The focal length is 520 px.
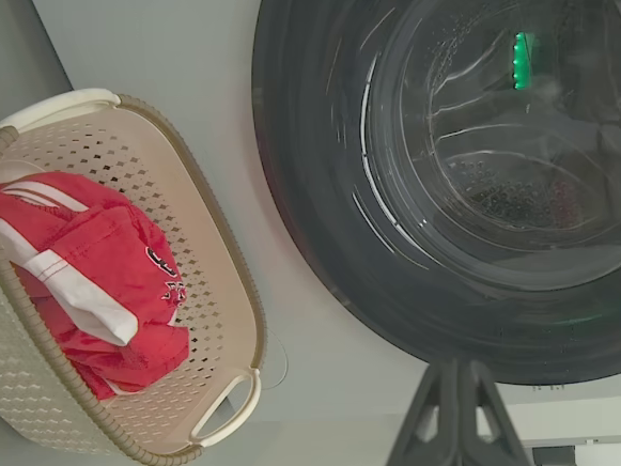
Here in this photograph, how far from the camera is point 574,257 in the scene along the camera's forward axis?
1.585ft

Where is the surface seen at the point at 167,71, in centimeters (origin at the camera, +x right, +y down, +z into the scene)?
(-11.8, -13.9, 53.0)

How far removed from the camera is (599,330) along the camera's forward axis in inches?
17.91

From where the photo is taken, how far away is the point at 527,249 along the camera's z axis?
508mm

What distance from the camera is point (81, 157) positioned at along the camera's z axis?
49.6 cm

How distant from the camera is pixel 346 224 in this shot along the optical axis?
1.661 ft

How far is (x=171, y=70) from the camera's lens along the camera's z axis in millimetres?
530

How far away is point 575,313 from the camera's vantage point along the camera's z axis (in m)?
0.469

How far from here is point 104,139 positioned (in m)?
0.491

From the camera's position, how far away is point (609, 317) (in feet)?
1.486
